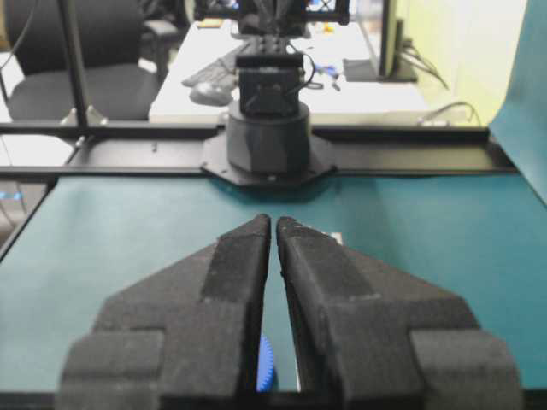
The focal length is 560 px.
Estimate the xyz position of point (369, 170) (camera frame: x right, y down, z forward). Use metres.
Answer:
(0.155, -0.067, 0.867)

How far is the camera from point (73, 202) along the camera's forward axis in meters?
0.772

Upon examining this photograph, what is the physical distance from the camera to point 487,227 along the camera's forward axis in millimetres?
732

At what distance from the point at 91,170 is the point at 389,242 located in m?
0.457

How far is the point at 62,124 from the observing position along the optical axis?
0.984 m

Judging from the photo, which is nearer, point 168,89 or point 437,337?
point 437,337

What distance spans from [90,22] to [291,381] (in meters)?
2.033

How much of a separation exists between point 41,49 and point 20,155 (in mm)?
1554

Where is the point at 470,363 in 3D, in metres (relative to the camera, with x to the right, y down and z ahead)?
(0.028, 0.021, 0.077)

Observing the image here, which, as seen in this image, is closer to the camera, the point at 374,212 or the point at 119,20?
the point at 374,212

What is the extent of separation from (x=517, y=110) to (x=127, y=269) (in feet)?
2.172

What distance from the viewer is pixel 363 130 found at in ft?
3.217

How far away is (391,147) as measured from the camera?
37.44 inches

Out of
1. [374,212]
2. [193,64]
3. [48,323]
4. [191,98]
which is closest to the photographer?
[48,323]

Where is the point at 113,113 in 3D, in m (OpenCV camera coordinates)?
(-0.538, -0.343, 1.905)

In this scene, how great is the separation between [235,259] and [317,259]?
0.055 feet

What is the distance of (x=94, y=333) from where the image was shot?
8.0 cm

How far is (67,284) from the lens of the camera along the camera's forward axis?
614 millimetres

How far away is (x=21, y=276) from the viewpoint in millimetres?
624

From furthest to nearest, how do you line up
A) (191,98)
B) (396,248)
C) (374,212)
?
(191,98), (374,212), (396,248)

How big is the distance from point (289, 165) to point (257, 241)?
70.0cm

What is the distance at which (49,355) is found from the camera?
0.519m

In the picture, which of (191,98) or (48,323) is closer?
(48,323)
